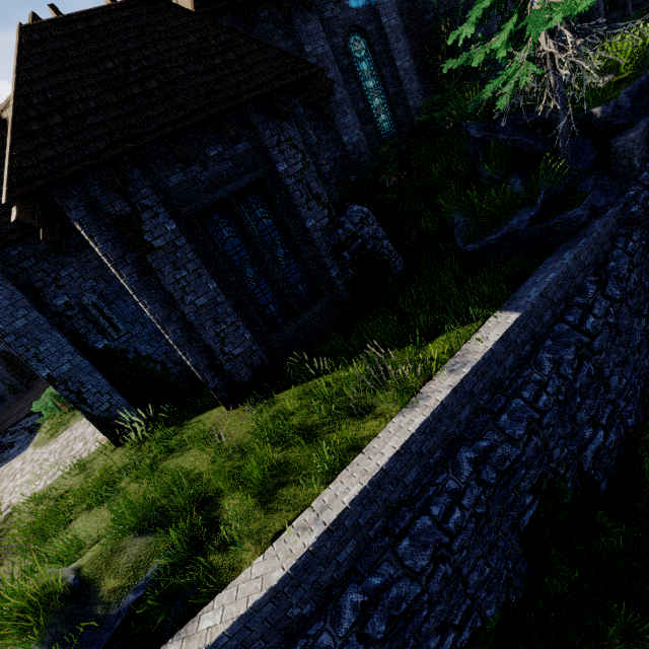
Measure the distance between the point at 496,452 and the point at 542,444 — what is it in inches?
47.5

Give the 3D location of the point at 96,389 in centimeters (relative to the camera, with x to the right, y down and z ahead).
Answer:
(-644, 185, 918)

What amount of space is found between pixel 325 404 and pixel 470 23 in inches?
397

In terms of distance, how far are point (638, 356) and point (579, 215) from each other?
3.65m

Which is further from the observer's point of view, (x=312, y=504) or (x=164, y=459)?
(x=164, y=459)

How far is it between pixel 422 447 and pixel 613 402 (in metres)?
5.20

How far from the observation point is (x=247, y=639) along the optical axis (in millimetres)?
4203

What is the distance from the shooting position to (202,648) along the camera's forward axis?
13.0 ft

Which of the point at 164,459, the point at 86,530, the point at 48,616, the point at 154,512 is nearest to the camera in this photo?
the point at 48,616

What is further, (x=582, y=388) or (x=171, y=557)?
(x=582, y=388)

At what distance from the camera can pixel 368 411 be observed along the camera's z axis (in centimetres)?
621

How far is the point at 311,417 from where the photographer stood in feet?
21.7

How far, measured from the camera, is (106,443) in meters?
10.3

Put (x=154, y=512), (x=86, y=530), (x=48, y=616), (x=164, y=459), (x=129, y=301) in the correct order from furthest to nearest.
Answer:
(x=129, y=301) > (x=164, y=459) > (x=86, y=530) > (x=154, y=512) > (x=48, y=616)

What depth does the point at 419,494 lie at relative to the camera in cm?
536

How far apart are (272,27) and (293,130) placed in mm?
5501

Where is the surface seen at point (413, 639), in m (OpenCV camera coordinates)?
(1.31, 4.64, 4.78)

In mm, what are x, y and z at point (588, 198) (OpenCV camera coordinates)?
(6083, -2907, 7473)

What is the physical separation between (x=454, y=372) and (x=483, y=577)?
3.40 metres

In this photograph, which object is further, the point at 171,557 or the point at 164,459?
the point at 164,459

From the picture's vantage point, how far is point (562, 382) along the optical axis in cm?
646

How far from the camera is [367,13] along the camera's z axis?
1222 centimetres

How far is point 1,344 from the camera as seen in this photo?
97.3 feet
